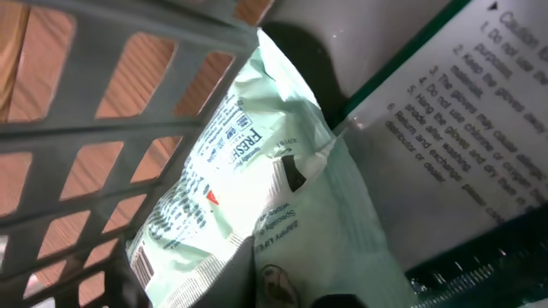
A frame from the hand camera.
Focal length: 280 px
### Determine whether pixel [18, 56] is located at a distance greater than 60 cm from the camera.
No.

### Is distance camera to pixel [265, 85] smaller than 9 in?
Yes.

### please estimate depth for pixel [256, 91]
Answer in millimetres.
Along the camera's viewing axis, pixel [256, 91] is 104 mm out.

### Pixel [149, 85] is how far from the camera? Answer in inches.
Pixel [149, 85] sits 6.7 in from the camera.

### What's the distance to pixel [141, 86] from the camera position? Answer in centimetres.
Seen from the camera, pixel [141, 86] lies at a depth of 17.4 cm.

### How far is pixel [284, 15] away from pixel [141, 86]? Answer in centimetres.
distance from pixel [284, 15] to pixel [141, 86] is roughly 10.4 cm

